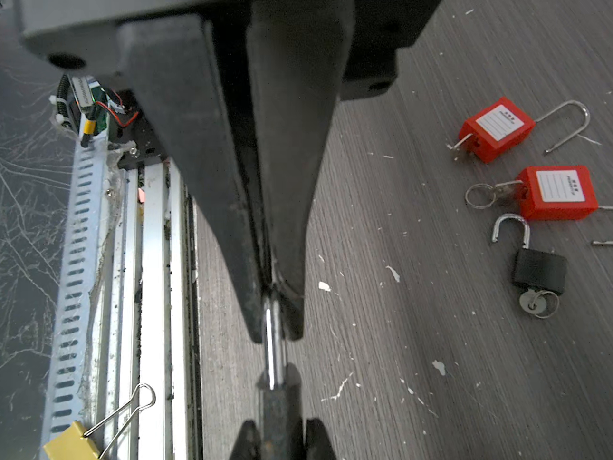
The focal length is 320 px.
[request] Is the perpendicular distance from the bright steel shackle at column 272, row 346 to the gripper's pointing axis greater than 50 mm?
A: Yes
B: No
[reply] B
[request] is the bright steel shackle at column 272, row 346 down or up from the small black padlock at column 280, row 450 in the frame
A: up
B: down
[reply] A
